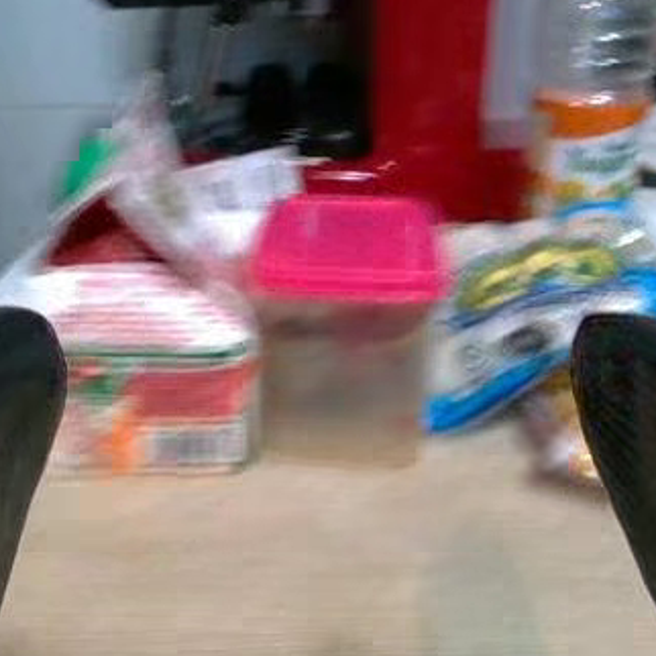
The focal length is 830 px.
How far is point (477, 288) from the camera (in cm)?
31.9
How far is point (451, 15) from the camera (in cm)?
50.1
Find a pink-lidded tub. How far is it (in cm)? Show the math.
Position in the image: (349, 274)
Opposite edges: (261, 330), (426, 330)
Size in pixels = 426 − 261 = 165 px
Actual size ≈ 5.2 cm
Distance from the camera = focal length × actual size ÷ size in pixels = 830 × 5.2 ÷ 165 = 26.2 cm
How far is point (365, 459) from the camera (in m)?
0.265
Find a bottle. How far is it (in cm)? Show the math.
Position in the image: (593, 96)
Opposite edges: (543, 47), (654, 61)
Size in pixels = √((654 − 543)² + (61 − 47)²) = 112 px
Actual size ≈ 5.0 cm
Distance from the camera = focal length × actual size ÷ size in pixels = 830 × 5.0 ÷ 112 = 37.1 cm
